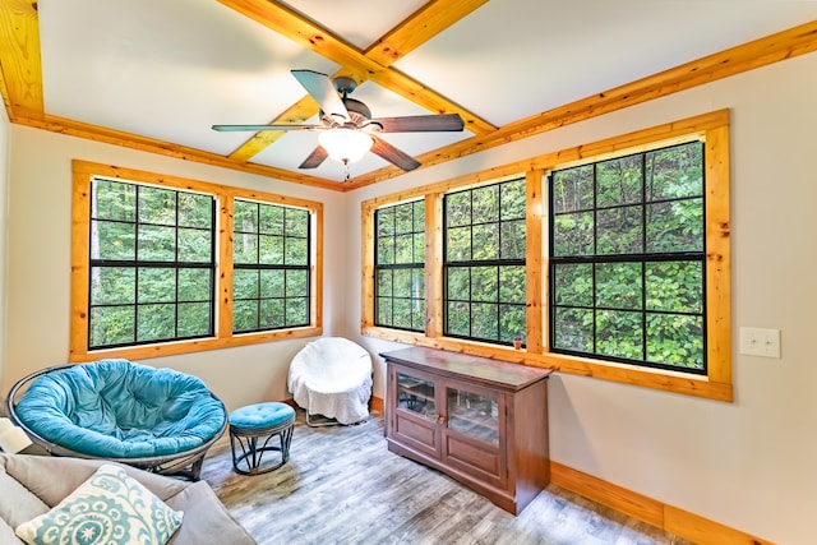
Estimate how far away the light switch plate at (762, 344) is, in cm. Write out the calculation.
Edges: (738, 341), (780, 341)
Physical size ≈ 22.3 cm
Size in the image = 780 - 738 = 42 px
Focal length ≈ 360 px
Depth = focal length × physical size / size in the image = 360 × 22.3 / 42 = 191.1 cm
